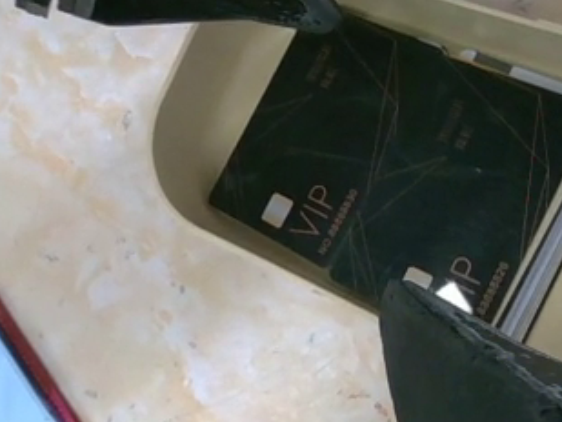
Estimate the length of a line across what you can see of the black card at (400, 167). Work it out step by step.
Actual size ~ 10.4 cm
Endpoints: (260, 102), (537, 231)
Size in the image = sqrt((537 - 260)**2 + (231 - 102)**2) = 306 px
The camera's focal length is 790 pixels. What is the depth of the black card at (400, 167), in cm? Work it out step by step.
Depth = focal length * actual size / size in the image = 790 * 10.4 / 306 = 26.8 cm
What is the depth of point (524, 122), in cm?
25.0
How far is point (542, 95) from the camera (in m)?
0.249
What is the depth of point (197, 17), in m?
0.242
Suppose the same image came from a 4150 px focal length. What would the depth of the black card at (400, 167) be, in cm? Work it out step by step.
Depth = focal length * actual size / size in the image = 4150 * 10.4 / 306 = 141.0 cm
